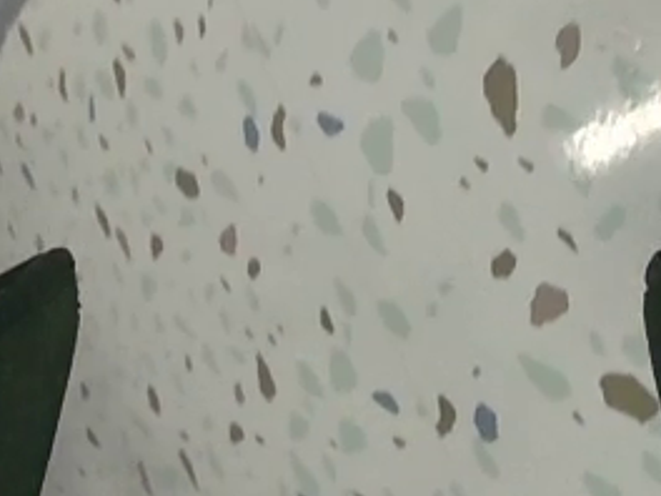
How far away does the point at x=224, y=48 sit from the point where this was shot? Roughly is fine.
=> about 42 cm
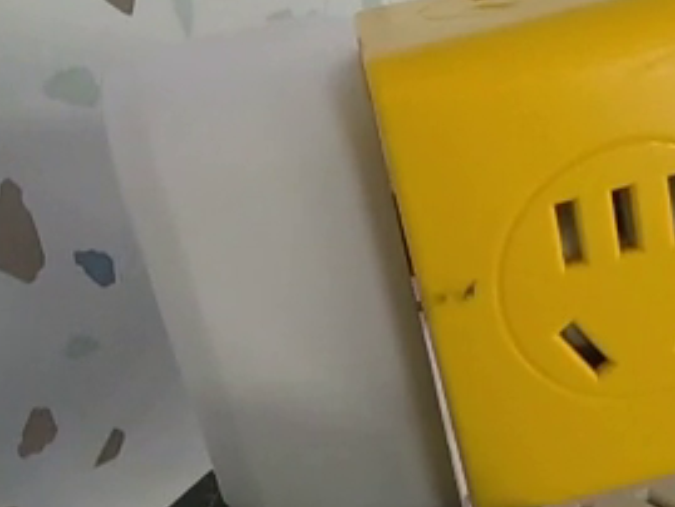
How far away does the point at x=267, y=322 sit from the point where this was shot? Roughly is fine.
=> about 11 cm
